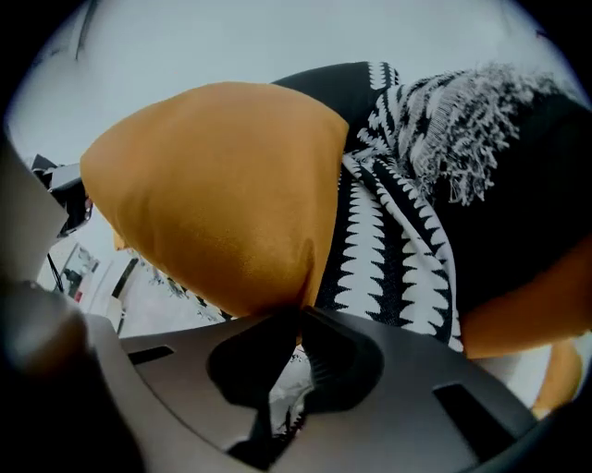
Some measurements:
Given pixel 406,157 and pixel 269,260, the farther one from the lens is pixel 406,157.
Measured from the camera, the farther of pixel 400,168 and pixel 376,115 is pixel 376,115.
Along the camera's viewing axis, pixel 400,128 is 6.7 in out.
